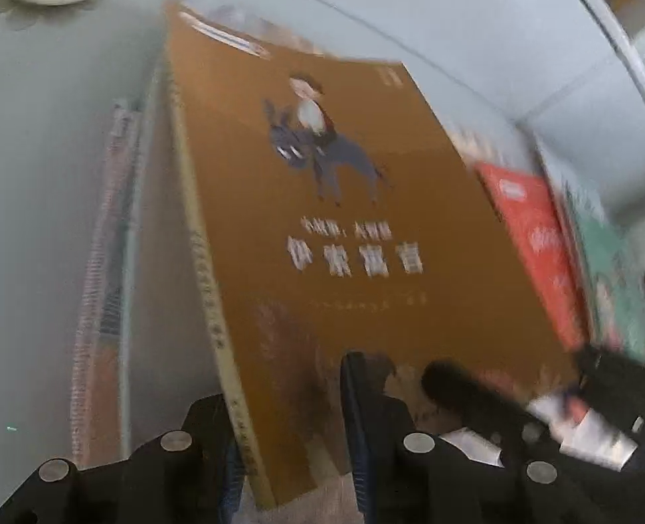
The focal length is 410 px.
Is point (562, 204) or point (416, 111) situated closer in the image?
point (416, 111)

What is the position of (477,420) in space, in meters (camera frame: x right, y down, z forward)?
(0.056, 0.057, 0.132)

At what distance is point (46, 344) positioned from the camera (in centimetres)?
10.3

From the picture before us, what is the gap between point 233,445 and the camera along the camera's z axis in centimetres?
8.7

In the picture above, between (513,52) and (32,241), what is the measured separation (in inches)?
17.40

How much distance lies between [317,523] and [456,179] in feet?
0.573

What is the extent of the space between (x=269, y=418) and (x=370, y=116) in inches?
6.84

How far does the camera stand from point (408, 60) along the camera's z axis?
1.131ft

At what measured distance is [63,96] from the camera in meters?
0.140

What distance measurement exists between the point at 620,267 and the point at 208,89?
503 mm

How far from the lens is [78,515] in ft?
0.194

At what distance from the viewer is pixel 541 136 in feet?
1.557

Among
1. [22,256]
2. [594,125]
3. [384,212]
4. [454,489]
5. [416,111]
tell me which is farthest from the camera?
[594,125]

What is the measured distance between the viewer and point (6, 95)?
0.409 ft

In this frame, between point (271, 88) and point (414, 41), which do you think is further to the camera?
point (414, 41)

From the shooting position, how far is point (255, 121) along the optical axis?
16.9 centimetres

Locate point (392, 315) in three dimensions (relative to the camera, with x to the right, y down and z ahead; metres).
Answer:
(0.028, 0.021, 0.162)

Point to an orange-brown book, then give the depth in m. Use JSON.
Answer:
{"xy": [355, 228], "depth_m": 0.176}
